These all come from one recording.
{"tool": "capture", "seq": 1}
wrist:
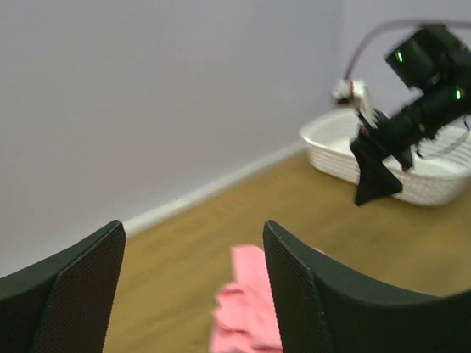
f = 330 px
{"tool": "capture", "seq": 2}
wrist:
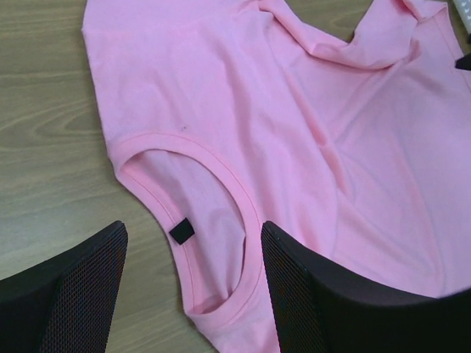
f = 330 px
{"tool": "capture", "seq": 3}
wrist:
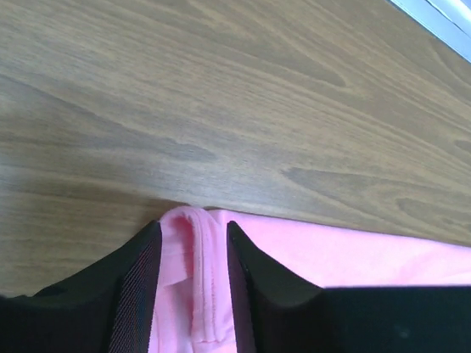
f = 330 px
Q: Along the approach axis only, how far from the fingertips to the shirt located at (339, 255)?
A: 35 millimeters.
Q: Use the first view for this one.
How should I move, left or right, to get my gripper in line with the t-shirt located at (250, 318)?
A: Right.
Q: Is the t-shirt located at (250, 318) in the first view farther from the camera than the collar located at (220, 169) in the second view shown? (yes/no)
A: Yes.
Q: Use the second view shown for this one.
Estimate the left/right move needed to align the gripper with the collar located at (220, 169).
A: Right 21 millimeters.
